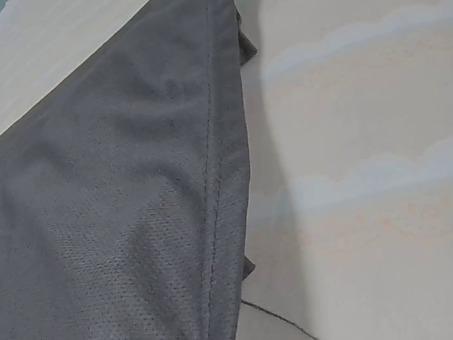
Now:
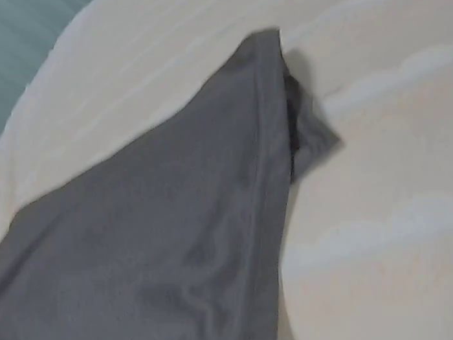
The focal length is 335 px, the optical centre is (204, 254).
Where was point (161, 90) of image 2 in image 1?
out of view
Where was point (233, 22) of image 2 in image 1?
[19, 99]
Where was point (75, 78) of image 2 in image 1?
out of view
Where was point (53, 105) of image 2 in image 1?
out of view
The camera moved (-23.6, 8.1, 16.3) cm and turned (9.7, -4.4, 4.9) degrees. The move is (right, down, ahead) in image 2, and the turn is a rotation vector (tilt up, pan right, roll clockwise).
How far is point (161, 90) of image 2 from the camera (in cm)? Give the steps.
Match in image 1: out of view, so can't triangulate
Depth by eye ≈ 26.6 cm
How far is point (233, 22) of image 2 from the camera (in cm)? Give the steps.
Match in image 1: (19, 99)
Lens distortion: too large to triangulate
Depth by eye ≈ 24.1 cm
